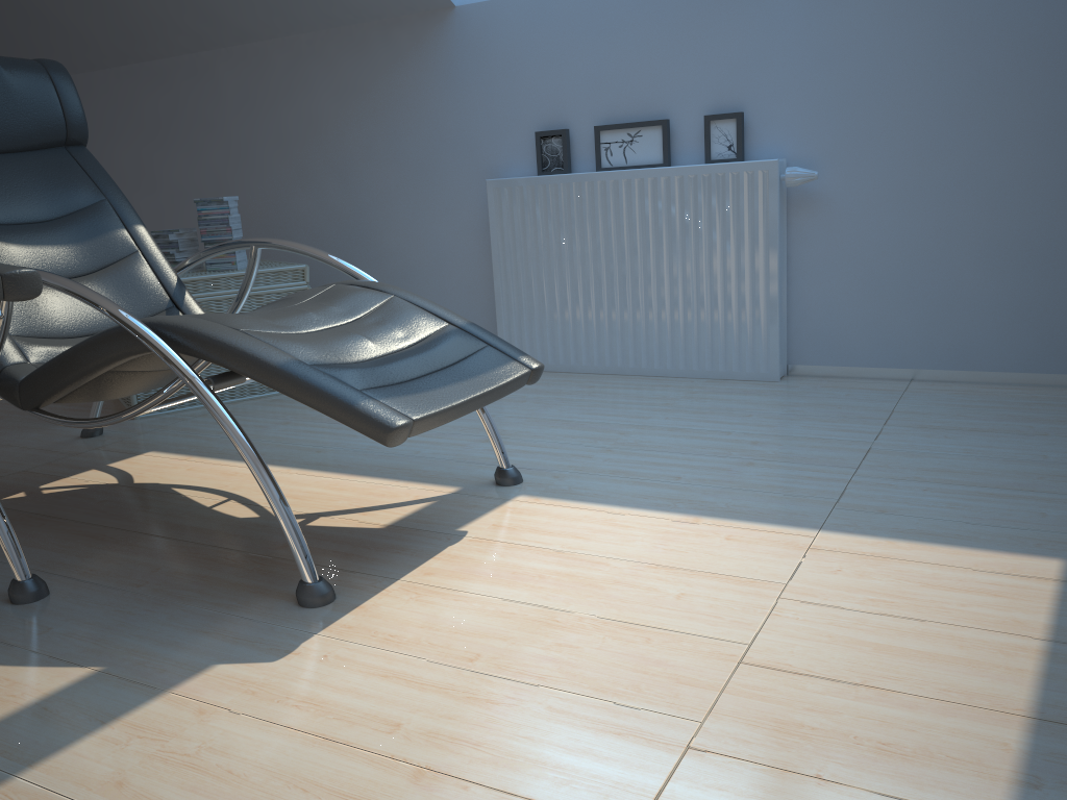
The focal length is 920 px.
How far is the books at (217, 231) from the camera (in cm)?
377.9
